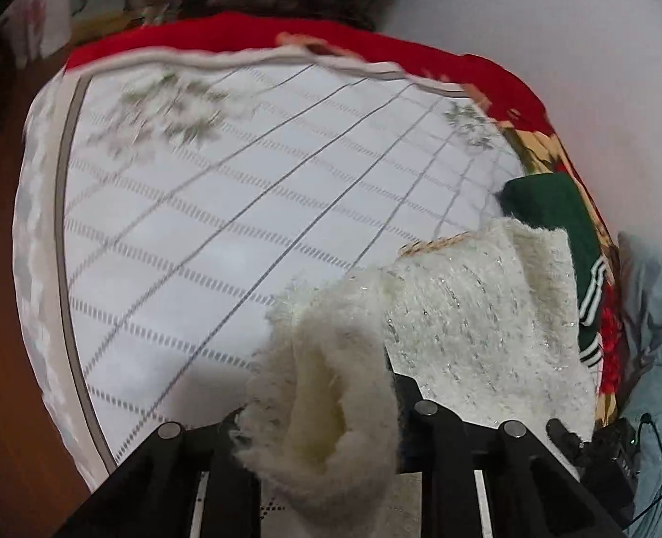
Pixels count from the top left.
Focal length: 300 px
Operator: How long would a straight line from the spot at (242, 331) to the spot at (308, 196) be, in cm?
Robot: roughly 14.7 centimeters
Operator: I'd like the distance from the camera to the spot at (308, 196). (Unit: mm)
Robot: roughly 284 millimeters
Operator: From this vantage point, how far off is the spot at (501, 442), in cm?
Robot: roughly 5.8 centimeters
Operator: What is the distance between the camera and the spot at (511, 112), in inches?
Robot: roughly 26.3 inches
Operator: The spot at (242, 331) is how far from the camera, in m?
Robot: roughly 0.209 meters
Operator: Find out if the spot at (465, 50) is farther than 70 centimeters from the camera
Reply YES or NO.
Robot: YES
